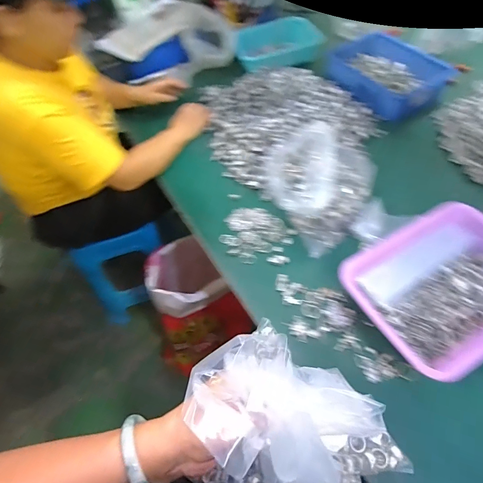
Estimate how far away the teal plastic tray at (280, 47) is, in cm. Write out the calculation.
Edge pixels: (236, 49), (326, 38)
Actual size ≈ 28.5 cm
Size in pixels = √((326 − 236)² + (49 − 38)²) = 91 px
Focal length ≈ 330 px
Distance from the camera = focal length × actual size / size in pixels = 330 × 28.5 / 91 = 103.4 cm
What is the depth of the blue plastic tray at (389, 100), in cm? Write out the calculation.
Edge pixels: (347, 42), (429, 105)
Actual size ≈ 29.8 cm
Size in pixels = √((429 − 347)² + (105 − 42)²) = 103 px
Distance from the camera = focal length × actual size / size in pixels = 330 × 29.8 / 103 = 95.5 cm
